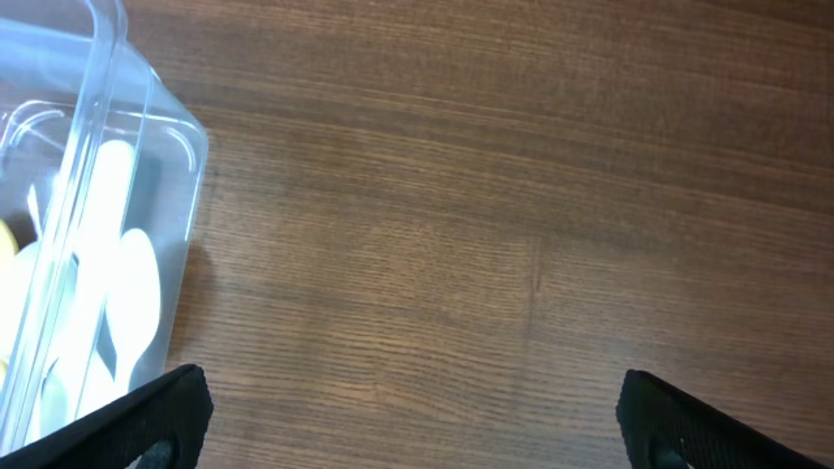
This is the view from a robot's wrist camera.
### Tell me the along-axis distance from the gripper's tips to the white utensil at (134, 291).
96 millimetres

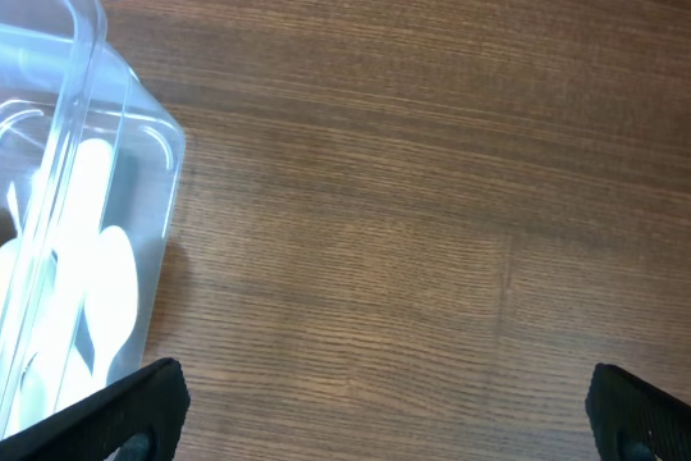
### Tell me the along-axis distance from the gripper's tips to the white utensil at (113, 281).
97 millimetres

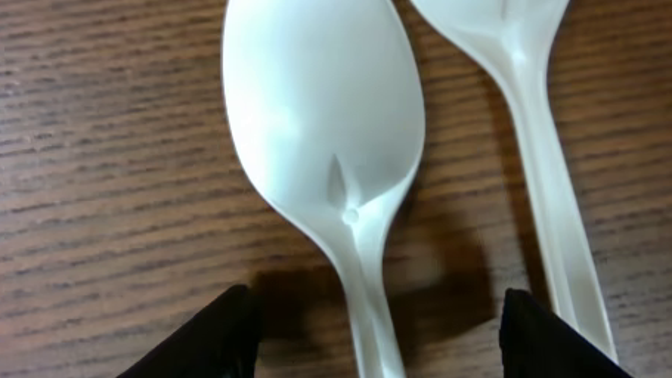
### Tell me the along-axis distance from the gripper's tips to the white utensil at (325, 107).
15 millimetres

